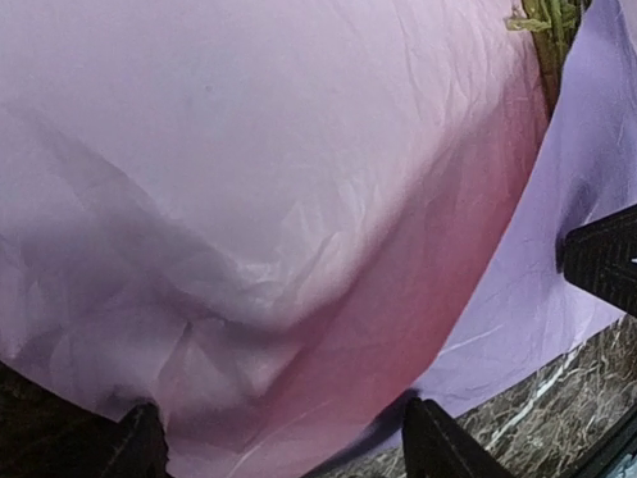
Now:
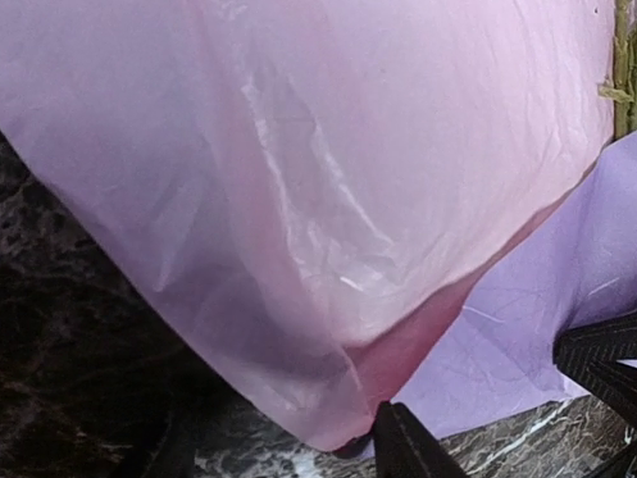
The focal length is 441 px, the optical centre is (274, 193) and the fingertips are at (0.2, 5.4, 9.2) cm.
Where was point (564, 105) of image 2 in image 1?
[463, 54]
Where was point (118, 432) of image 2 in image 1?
out of view
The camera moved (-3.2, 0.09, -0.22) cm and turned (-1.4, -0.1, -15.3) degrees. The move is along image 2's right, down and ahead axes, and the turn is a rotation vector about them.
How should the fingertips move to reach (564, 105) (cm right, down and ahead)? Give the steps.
Same point in image 1: (463, 54)
Lens distortion: too large to triangulate
Depth by eye: about 14.0 cm
Right of the camera: about 11.0 cm
Down from the camera: about -3.4 cm
Offset = (right, down, depth) - fingertips = (11.0, -3.4, 14.0) - (0.2, 5.4, 9.2) = (10.8, -8.8, 4.8) cm
Would closing now pinch that exact spot? no
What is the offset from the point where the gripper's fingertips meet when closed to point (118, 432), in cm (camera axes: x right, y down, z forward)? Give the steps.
Same point in image 1: out of view, so can't triangulate
Depth by eye: about 9.0 cm
Right of the camera: about -3.7 cm
Down from the camera: about 5.7 cm
Offset = (right, down, depth) - fingertips = (-3.7, 5.7, 9.0) - (0.2, 5.4, 9.2) = (-3.9, 0.3, -0.2) cm
Would closing now pinch that exact spot? maybe
